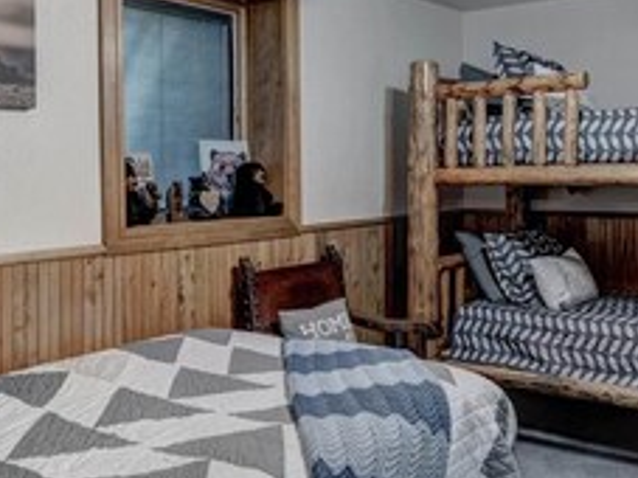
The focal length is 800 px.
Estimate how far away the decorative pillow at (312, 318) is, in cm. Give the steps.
Edges: (280, 333), (351, 318)
True size ≈ 31.6 cm
Size in pixels = √((351 - 280)² + (333 - 318)²) = 73 px
Depth = focal length · true size / size in pixels = 800 · 31.6 / 73 = 346.3 cm
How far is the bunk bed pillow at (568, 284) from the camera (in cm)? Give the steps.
Edges: (553, 255), (570, 309)
True size ≈ 28.7 cm
Size in pixels = √((570 - 553)² + (309 - 255)²) = 57 px
Depth = focal length · true size / size in pixels = 800 · 28.7 / 57 = 402.8 cm
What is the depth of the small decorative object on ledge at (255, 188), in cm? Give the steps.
Edges: (254, 159), (254, 217)
True size ≈ 27.3 cm
Size in pixels = 217 - 159 = 58 px
Depth = focal length · true size / size in pixels = 800 · 27.3 / 58 = 376.6 cm
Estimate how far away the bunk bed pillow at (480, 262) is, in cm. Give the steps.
Edges: (465, 230), (493, 302)
True size ≈ 39.6 cm
Size in pixels = √((493 - 465)² + (302 - 230)²) = 77 px
Depth = focal length · true size / size in pixels = 800 · 39.6 / 77 = 411.4 cm
